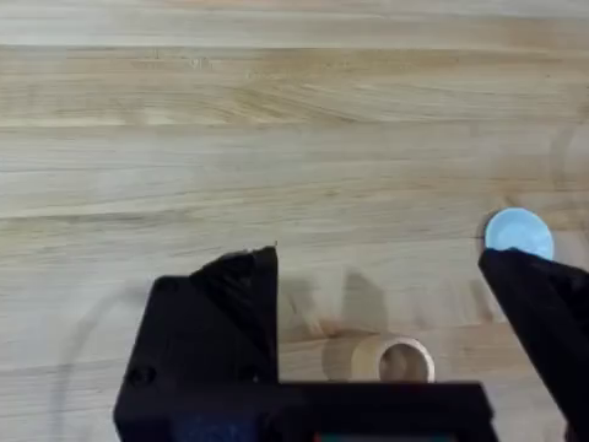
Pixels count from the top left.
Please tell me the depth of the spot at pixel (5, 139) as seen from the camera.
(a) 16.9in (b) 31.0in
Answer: a
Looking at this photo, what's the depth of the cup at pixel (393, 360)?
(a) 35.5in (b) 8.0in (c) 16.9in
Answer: c
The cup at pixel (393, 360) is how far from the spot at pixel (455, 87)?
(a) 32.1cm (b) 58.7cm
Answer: a
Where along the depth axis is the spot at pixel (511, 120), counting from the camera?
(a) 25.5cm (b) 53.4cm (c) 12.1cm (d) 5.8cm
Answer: b
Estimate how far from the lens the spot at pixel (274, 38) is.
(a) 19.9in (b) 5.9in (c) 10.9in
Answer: a
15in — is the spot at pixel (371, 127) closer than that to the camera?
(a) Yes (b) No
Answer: b
